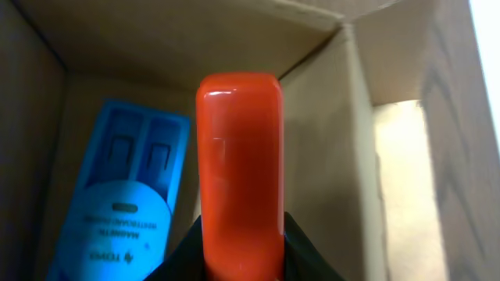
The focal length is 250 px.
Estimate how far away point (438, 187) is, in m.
0.259
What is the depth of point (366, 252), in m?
0.097
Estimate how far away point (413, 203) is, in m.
0.200
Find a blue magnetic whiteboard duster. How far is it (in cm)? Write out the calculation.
Position in the image: (113, 238)
Edges: (75, 188), (173, 212)
Span in the image = √((173 - 75)² + (212 - 188)²) = 101 px
True span ≈ 5.1 cm
Distance from the camera = focal length · true span / span in the image = 250 · 5.1 / 101 = 12.6 cm
